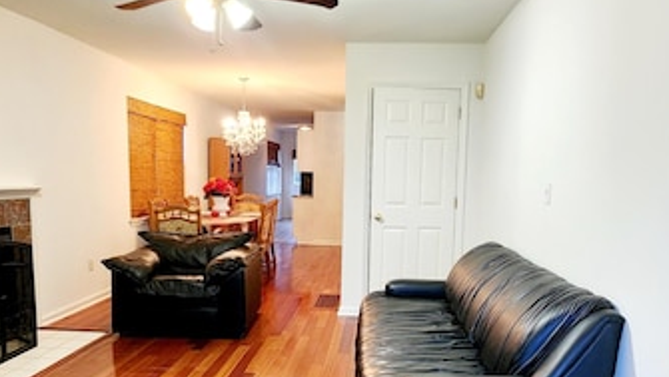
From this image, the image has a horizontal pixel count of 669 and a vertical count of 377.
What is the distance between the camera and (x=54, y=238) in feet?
15.4

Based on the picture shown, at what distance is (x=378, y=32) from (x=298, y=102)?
4.26 metres

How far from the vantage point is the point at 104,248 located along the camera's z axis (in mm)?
5492

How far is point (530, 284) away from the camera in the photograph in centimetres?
241

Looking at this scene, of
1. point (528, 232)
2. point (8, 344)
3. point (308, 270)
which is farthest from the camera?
point (308, 270)

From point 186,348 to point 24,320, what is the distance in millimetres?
1172

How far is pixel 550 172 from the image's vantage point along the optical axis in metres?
2.87

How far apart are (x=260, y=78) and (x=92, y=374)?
13.5ft

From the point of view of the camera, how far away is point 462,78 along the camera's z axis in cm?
485

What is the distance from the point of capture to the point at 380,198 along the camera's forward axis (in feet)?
15.9

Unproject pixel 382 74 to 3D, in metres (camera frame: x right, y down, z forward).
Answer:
(0.43, -0.99, 4.86)

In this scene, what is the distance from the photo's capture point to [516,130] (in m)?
3.60

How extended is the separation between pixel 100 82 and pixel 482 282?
4241mm

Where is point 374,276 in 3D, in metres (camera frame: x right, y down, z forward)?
(0.37, 0.82, 4.90)

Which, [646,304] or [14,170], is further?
[14,170]

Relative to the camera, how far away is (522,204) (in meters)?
3.37

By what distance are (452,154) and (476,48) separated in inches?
37.0

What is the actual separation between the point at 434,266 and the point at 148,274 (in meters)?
2.48

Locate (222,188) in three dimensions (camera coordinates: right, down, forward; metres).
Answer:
(-1.31, 0.02, 6.36)

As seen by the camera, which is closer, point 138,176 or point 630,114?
point 630,114

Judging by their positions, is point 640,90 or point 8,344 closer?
point 640,90

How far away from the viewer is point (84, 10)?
4.08m

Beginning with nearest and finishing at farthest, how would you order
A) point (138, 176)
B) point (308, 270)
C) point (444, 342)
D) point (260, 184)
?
point (444, 342) → point (138, 176) → point (308, 270) → point (260, 184)
